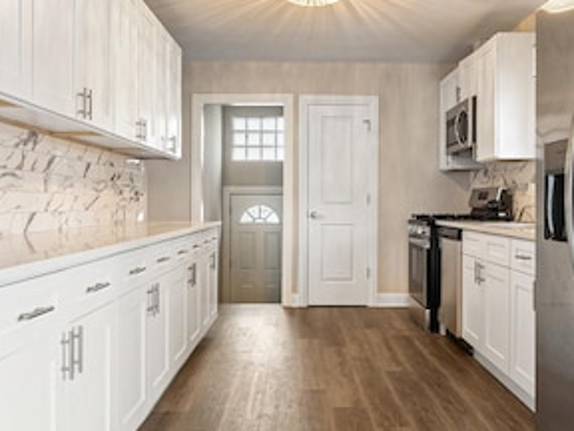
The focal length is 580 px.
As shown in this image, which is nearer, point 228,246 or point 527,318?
point 527,318

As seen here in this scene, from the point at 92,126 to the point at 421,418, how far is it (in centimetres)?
215

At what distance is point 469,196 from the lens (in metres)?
5.78

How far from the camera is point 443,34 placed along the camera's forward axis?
4.96 metres

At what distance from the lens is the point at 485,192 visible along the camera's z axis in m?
5.01

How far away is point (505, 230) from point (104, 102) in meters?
2.31

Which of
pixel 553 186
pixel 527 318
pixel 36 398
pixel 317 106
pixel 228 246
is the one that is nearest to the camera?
pixel 36 398

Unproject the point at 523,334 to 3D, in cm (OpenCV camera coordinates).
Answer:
(124, 62, 302)

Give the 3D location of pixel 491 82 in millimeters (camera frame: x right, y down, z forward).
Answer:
(1535, -996, 4324)

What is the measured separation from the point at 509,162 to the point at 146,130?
2.91 metres

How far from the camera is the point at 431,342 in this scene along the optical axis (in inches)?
175

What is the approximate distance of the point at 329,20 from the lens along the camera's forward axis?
4.59m

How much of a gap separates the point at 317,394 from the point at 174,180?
10.4ft

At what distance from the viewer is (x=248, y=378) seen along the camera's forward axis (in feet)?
11.6

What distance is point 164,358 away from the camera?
3068mm

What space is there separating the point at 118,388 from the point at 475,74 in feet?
12.2

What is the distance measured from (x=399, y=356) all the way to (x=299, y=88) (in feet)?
9.80

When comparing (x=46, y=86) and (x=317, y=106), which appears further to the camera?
(x=317, y=106)

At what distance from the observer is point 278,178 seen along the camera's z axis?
8441 mm

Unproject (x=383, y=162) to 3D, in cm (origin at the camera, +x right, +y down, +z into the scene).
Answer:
(99, -54, 594)

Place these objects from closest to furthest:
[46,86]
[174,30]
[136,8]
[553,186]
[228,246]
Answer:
1. [553,186]
2. [46,86]
3. [136,8]
4. [174,30]
5. [228,246]

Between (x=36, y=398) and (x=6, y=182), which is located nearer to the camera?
(x=36, y=398)

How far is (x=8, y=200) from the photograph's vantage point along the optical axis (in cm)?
272
